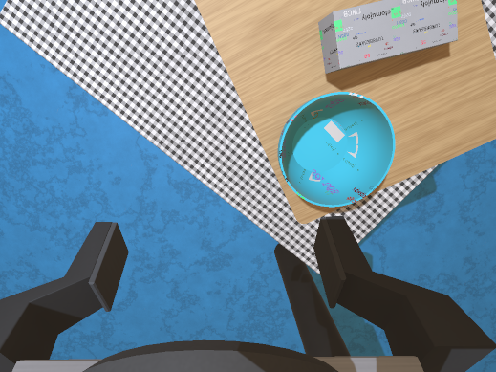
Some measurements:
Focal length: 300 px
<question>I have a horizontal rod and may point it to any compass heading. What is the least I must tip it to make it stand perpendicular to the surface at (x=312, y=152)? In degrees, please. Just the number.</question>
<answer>90</answer>
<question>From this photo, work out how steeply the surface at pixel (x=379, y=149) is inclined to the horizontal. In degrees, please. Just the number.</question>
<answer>78</answer>
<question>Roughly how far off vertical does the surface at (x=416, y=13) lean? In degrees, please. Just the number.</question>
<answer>82</answer>
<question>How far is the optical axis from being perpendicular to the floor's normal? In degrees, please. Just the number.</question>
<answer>75</answer>
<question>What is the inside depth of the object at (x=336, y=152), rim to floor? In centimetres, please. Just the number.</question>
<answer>6.2</answer>
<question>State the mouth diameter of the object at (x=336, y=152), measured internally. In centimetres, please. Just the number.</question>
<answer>11.6</answer>
